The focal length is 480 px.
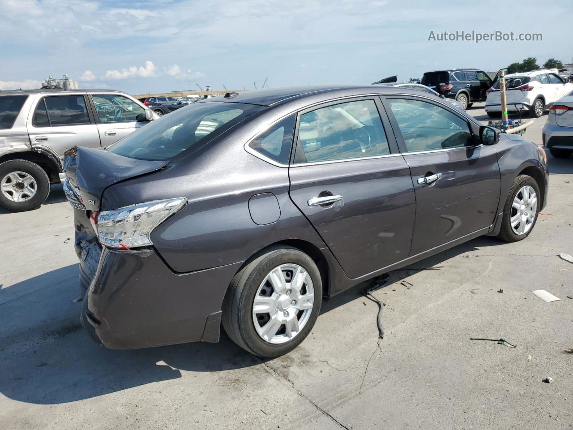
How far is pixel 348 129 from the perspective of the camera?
350 cm

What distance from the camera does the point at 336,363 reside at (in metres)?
3.08

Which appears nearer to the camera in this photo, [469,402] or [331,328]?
[469,402]

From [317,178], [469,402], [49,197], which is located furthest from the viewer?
[49,197]

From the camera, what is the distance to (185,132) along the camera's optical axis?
10.8 ft

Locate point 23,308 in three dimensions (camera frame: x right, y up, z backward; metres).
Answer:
(-2.23, -0.79, -4.08)

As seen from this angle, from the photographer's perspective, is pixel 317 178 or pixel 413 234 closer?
pixel 317 178

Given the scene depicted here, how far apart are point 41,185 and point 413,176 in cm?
632

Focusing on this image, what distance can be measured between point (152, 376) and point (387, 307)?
5.95 feet

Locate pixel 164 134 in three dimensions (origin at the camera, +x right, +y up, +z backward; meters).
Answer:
(-0.88, 0.58, -3.46)

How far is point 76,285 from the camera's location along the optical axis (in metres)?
4.46

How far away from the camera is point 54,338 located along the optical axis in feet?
11.7

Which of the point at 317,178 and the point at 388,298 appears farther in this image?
the point at 388,298

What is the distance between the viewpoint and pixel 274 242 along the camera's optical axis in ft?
9.61

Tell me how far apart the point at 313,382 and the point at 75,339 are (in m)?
1.83

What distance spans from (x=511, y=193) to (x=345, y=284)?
220 cm

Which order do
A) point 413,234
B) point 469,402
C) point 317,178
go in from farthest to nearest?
point 413,234
point 317,178
point 469,402

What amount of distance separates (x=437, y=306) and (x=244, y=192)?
1892mm

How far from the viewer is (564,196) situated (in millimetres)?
6699

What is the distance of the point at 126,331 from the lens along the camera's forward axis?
2.67 m

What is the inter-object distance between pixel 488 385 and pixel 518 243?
2.58 meters

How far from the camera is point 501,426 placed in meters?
2.46

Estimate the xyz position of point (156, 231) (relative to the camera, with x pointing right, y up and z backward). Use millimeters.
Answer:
(-699, -88, -2588)
